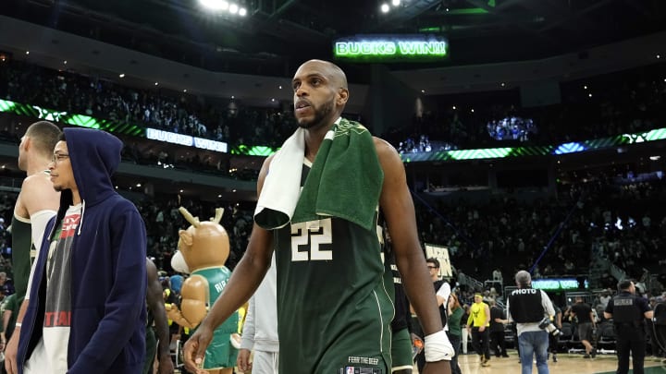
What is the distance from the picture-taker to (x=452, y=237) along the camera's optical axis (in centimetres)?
3212

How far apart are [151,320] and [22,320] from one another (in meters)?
3.02

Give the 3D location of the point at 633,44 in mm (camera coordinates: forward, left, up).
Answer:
(33406, -14709, 6980)

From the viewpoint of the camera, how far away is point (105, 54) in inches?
1277

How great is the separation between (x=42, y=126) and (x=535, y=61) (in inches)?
1369

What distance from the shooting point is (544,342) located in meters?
9.57

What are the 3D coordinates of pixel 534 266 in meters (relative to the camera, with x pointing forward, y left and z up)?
(29.25, -8.63, -3.41)

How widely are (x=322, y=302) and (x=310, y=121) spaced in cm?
74

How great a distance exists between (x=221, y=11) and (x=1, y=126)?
1129cm

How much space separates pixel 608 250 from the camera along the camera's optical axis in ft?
93.4

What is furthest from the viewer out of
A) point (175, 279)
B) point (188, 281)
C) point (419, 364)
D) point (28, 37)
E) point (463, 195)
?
point (463, 195)

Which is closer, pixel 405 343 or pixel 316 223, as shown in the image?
pixel 316 223

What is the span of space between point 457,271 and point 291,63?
624 inches

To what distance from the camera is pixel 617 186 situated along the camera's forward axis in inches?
1347

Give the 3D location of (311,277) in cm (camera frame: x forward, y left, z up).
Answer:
(250, 8, -33)

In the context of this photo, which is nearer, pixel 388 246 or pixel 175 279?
pixel 388 246

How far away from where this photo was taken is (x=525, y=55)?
1444 inches

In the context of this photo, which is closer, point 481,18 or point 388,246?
point 388,246

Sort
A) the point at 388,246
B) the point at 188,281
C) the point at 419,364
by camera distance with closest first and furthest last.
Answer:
1. the point at 388,246
2. the point at 188,281
3. the point at 419,364

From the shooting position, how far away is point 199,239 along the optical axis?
5.82m

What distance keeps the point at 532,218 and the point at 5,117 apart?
2458 centimetres

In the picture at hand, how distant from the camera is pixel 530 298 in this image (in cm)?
955

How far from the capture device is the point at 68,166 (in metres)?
2.96
